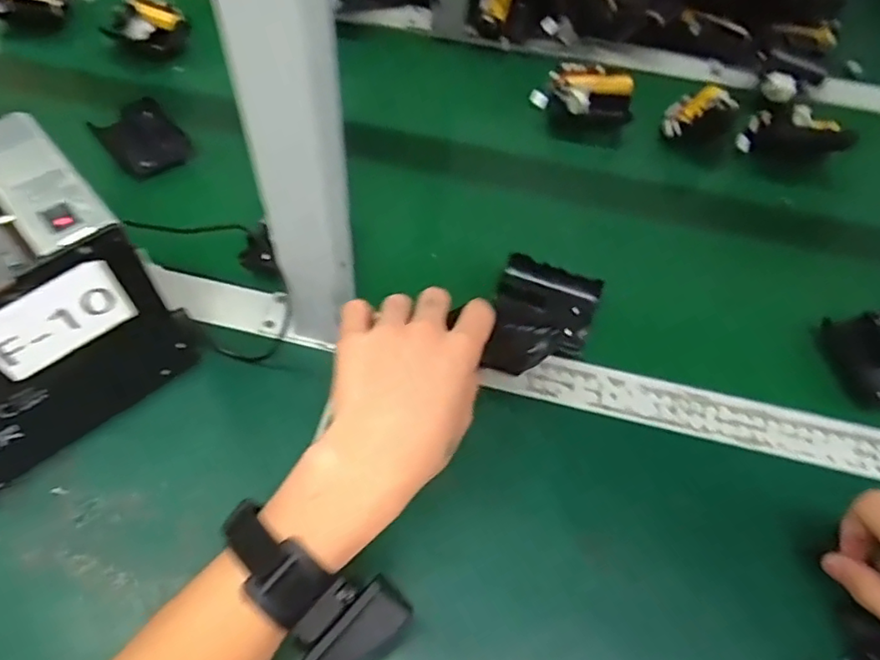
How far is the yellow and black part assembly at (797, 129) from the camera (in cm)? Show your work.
Edge pixels: (746, 125), (856, 142)
Physical size ~ 10.7 cm
Apparent size = sqrt((856 - 746)**2 + (142 - 125)**2) = 111 px
Focal length ~ 600 px
Depth = focal length * physical size / apparent size = 600 * 10.7 / 111 = 57.8 cm
